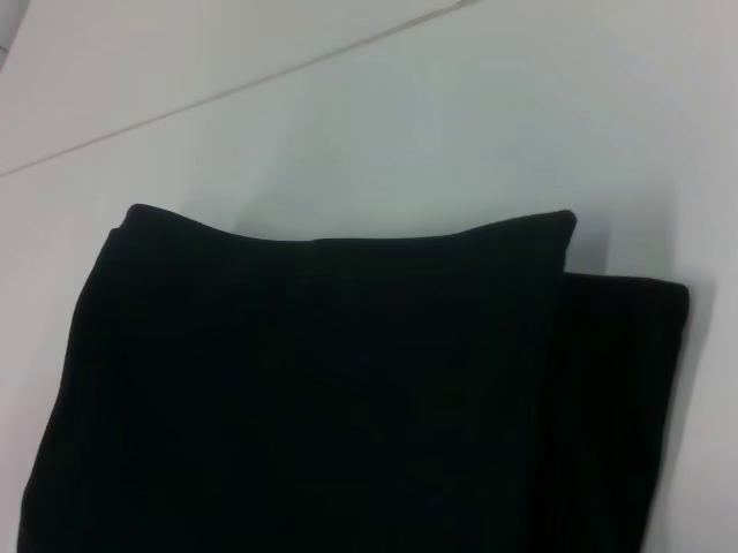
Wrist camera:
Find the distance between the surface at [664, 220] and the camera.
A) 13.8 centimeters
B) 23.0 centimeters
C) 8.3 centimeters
B
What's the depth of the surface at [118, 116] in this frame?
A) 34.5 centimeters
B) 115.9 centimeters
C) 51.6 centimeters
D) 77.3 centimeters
C
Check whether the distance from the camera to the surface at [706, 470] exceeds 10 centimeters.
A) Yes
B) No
A
